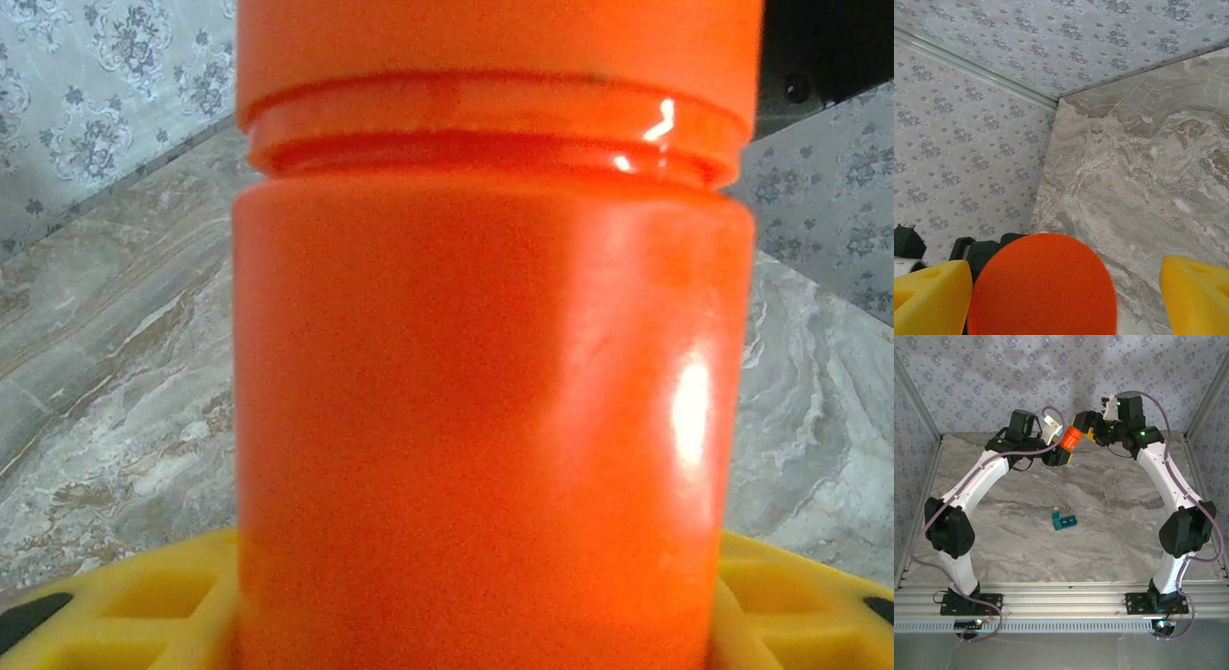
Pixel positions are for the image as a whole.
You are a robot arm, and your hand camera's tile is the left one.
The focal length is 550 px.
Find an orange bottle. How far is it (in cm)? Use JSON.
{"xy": [489, 419], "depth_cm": 4.8}
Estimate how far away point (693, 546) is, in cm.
5.6
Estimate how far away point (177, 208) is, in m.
0.446
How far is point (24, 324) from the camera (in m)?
0.366
